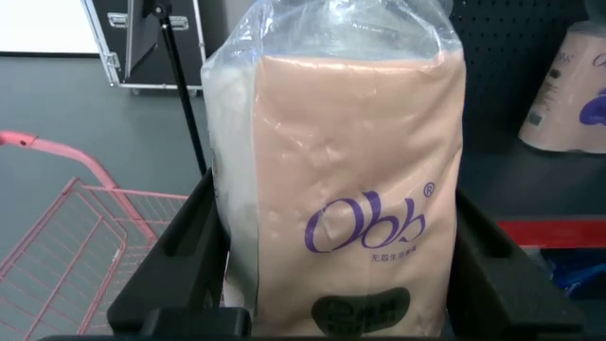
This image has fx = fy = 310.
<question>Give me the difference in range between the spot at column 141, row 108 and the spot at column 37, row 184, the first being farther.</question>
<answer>Approximately 0.61 m.</answer>
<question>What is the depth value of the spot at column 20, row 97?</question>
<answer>Approximately 2.39 m.</answer>
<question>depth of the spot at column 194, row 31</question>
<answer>Approximately 2.17 m.</answer>
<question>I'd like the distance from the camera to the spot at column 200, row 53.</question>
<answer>Approximately 2.26 m.</answer>
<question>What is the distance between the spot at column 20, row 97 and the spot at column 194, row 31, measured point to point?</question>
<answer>Approximately 1.49 m.</answer>
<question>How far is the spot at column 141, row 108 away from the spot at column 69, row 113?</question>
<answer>Approximately 0.49 m.</answer>
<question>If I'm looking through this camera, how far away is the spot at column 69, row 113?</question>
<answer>Approximately 2.27 m.</answer>
